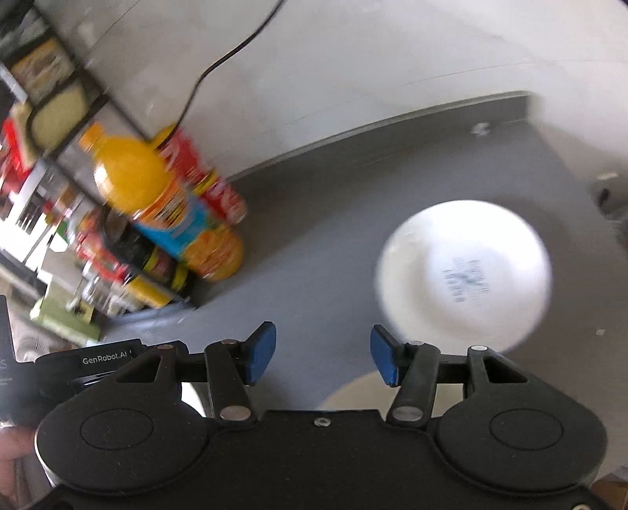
Compare the depth of the point at x=242, y=478 and the point at x=149, y=252; which is closer to the camera?
A: the point at x=242, y=478
B: the point at x=149, y=252

A

Where along the depth axis is the point at x=366, y=281, counting from the camera?
A: 0.170 meters
B: 0.331 meters

B

How far from the point at x=188, y=319 is the point at x=543, y=348?
A: 0.848 meters
B: 0.470 meters
C: 1.530 meters

B

The point at x=125, y=338 or the point at x=543, y=348, which one's closer?
A: the point at x=543, y=348
B: the point at x=125, y=338

A

i need the depth for the point at x=188, y=319
A: 0.115 meters
B: 0.411 meters
C: 0.218 meters

B

